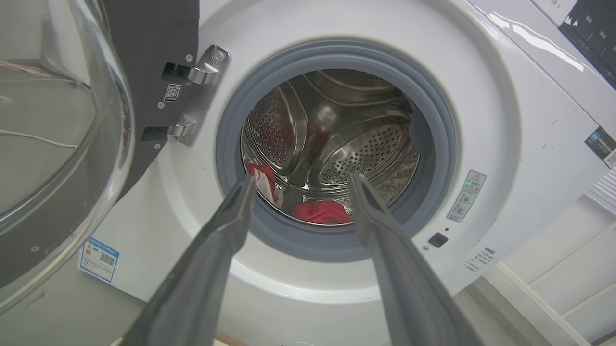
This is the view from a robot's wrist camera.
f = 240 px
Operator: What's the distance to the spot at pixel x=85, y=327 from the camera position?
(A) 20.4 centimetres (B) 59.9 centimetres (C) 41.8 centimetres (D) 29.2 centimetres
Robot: C
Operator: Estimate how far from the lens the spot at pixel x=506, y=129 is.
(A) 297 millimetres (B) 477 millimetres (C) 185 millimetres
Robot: A
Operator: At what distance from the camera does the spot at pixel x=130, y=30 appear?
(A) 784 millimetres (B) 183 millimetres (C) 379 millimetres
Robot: B
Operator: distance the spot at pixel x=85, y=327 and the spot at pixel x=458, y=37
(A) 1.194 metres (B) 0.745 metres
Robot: B
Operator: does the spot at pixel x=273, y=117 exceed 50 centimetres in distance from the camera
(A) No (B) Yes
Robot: B
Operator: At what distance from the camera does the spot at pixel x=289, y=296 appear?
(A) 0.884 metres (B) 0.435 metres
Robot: B
